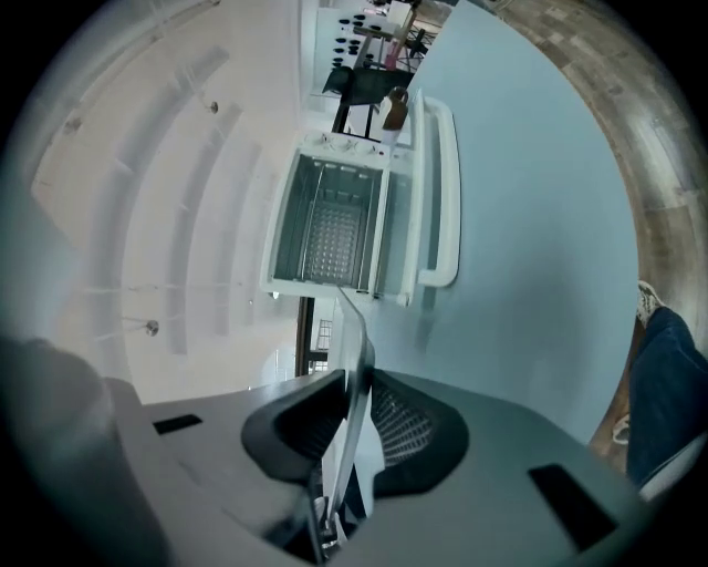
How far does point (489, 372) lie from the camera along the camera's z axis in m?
0.107

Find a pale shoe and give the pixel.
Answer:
(646, 297)

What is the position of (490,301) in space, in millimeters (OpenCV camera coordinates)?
(111, 11, 119)

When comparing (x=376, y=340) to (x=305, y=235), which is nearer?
(x=376, y=340)

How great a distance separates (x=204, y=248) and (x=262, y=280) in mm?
3935

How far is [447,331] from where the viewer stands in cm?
16.7

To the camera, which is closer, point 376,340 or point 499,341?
point 499,341

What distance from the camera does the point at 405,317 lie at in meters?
0.269

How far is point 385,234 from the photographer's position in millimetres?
379

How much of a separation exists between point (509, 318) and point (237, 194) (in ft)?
16.426

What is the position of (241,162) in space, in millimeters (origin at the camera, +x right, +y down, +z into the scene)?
(-2883, -3151, 3066)

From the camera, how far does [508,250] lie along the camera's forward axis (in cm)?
10.5

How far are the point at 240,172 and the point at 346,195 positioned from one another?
15.234 ft

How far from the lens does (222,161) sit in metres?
2.513

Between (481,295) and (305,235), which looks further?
(305,235)

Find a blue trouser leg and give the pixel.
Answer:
(667, 381)

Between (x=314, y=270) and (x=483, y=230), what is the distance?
0.546 meters

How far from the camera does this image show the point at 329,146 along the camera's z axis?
1.112ft

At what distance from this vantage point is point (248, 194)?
142.72 inches
